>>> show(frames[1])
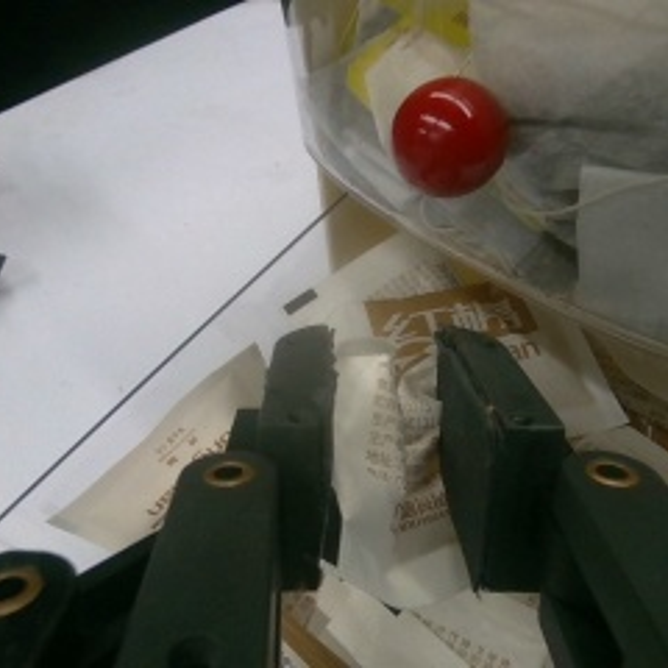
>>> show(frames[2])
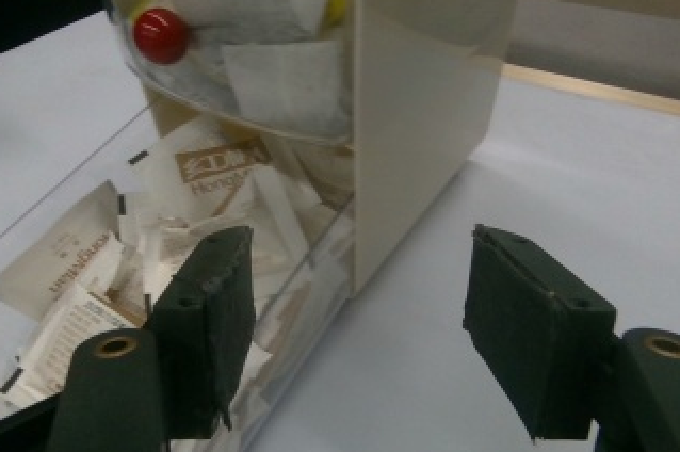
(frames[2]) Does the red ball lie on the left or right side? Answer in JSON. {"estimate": "left"}
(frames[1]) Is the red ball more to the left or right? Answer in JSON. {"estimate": "right"}
